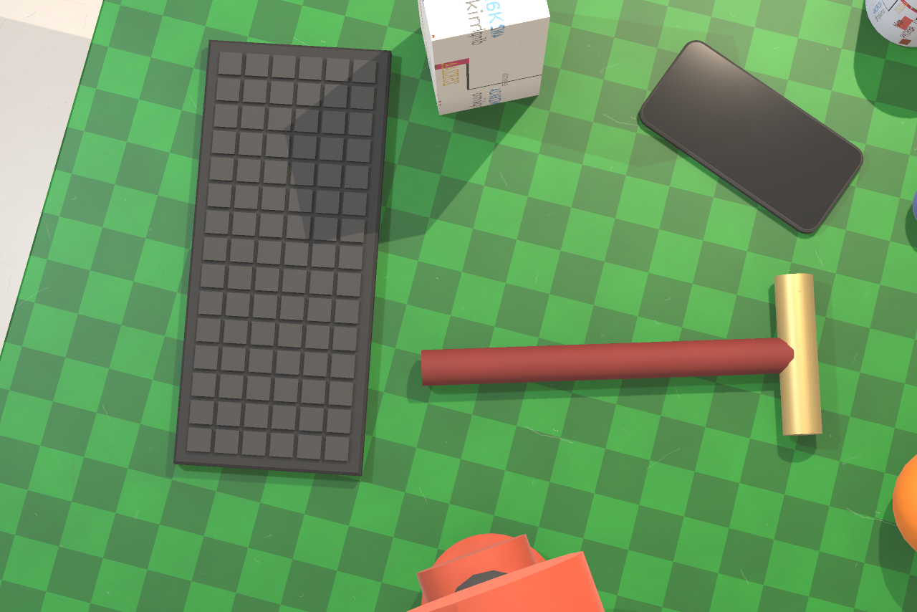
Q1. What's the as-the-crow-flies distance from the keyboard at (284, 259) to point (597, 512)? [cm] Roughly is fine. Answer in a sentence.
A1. In the real scene, the keyboard at (284, 259) and point (597, 512) are separated by 28 centimeters, point to point.

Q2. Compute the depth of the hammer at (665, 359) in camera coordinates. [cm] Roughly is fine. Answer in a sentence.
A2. From where the picture was taken, the hammer at (665, 359) is about 114 centimeters away.

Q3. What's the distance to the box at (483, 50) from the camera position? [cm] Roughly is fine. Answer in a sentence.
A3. Looking through the camera, the box at (483, 50) is about 104 centimeters away.

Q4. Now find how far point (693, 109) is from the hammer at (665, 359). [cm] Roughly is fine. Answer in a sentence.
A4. In the real scene, the hammer at (665, 359) and point (693, 109) are separated by 18 centimeters, point to point.

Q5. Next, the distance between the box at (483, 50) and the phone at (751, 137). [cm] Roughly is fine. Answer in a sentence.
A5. The distance of the box at (483, 50) from the phone at (751, 137) is about 24 centimeters.

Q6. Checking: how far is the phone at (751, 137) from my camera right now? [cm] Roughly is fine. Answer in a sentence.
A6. In camera coordinates, the phone at (751, 137) has a depth of 117 centimeters.

